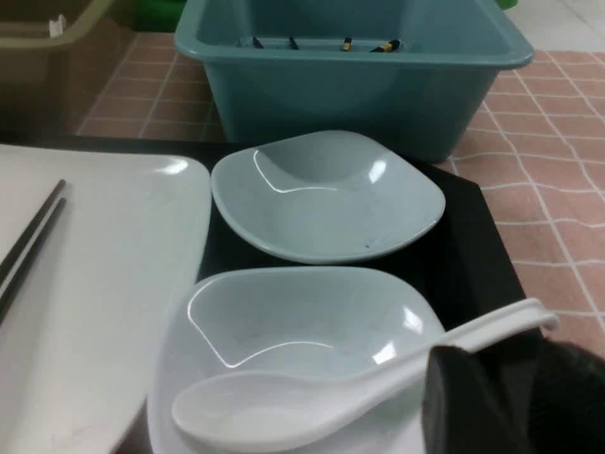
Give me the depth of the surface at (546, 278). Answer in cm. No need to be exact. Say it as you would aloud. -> Thirty-three centimetres.
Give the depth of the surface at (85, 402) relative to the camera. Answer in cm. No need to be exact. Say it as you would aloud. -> Twenty-five centimetres.
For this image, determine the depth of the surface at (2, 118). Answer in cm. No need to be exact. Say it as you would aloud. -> Forty centimetres.
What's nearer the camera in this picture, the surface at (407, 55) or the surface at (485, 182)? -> The surface at (407, 55).
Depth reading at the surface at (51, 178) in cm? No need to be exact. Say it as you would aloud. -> Thirty-nine centimetres.
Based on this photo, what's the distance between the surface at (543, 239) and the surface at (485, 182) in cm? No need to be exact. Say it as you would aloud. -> Seven centimetres.
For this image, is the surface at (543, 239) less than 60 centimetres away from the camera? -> Yes.
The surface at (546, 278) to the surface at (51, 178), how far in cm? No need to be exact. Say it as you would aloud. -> Thirty-two centimetres.
